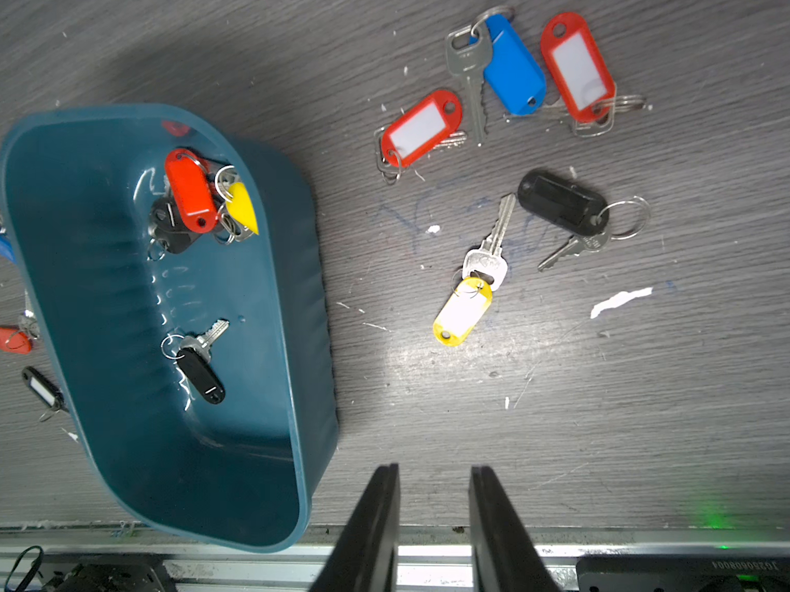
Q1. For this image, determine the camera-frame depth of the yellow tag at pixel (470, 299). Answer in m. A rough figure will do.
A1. 0.21

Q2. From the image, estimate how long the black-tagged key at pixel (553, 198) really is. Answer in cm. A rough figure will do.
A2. 5

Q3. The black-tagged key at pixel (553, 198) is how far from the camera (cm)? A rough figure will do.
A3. 19

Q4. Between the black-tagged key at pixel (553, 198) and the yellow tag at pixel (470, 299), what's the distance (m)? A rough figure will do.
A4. 0.07

